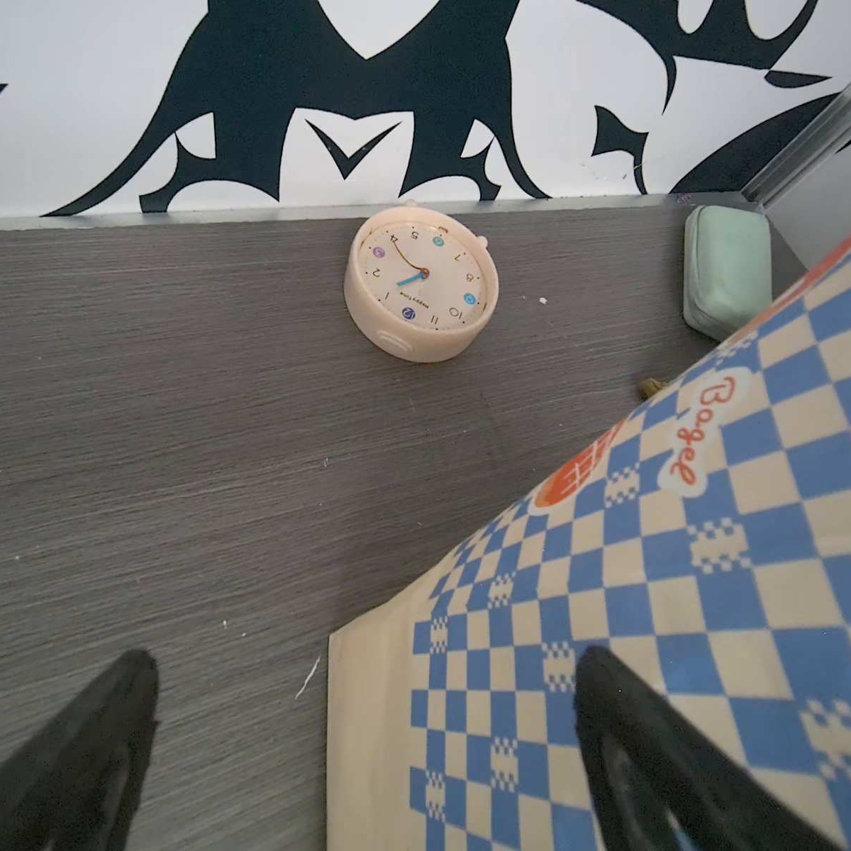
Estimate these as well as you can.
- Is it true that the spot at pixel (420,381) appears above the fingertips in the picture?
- yes
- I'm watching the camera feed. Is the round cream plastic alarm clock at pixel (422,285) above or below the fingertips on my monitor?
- above
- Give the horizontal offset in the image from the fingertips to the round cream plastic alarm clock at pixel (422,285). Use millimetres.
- 54 millimetres right
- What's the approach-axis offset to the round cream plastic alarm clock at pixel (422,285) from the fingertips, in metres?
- 0.32 metres
